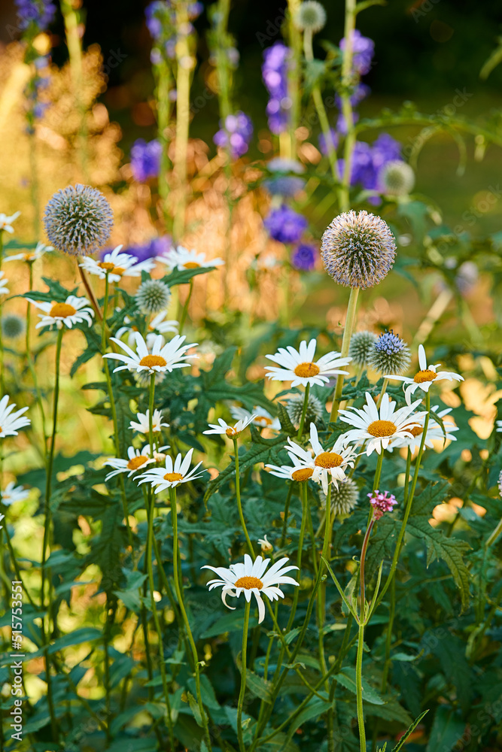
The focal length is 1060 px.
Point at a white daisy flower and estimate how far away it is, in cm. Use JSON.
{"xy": [252, 580], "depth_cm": 64.3}
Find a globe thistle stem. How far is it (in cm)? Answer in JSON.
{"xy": [345, 349], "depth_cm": 68.1}
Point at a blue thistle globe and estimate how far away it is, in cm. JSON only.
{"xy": [358, 250], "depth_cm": 67.1}
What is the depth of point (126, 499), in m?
0.800
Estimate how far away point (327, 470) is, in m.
0.635
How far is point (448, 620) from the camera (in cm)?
83.5
